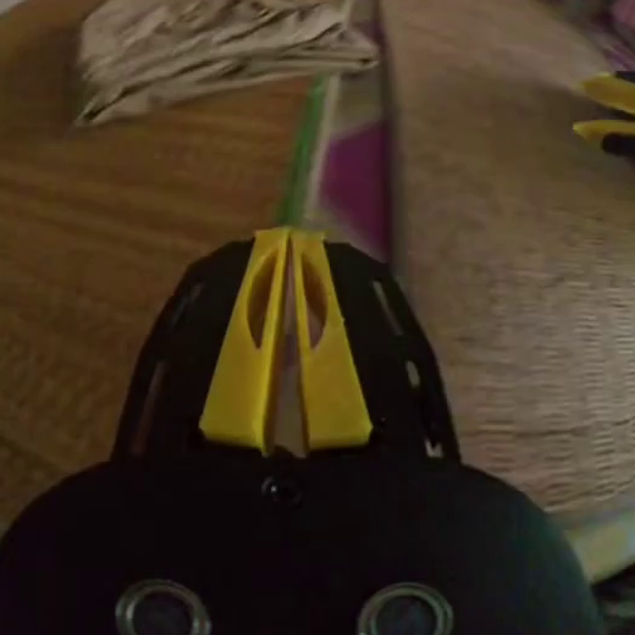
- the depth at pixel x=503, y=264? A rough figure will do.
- Pixel x=503, y=264 sits about 0.37 m away.
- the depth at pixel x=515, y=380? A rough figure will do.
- Pixel x=515, y=380 sits about 0.32 m away.
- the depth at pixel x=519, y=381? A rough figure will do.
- Pixel x=519, y=381 sits about 0.32 m away.
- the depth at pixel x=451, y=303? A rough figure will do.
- Pixel x=451, y=303 sits about 0.34 m away.
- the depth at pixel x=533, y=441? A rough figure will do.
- Pixel x=533, y=441 sits about 0.30 m away.
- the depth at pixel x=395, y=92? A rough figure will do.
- Pixel x=395, y=92 sits about 0.49 m away.
